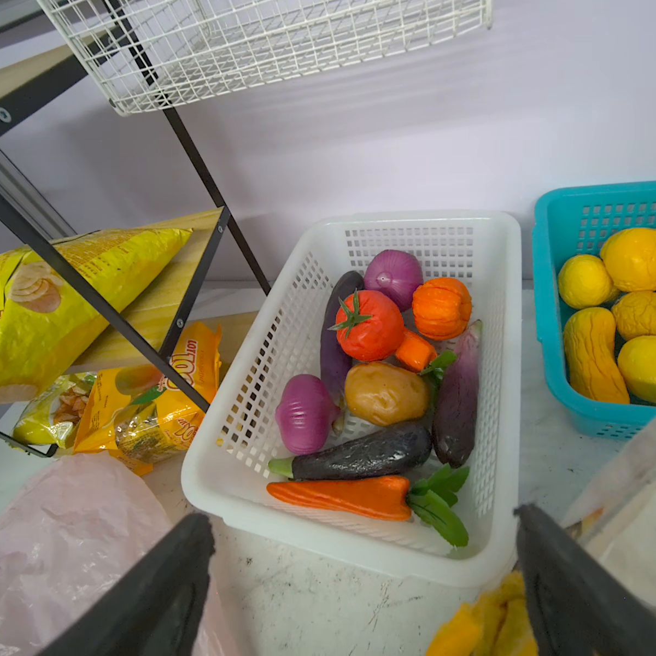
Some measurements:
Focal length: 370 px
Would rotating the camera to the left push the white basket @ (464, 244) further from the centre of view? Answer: yes
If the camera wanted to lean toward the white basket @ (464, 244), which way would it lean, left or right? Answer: right
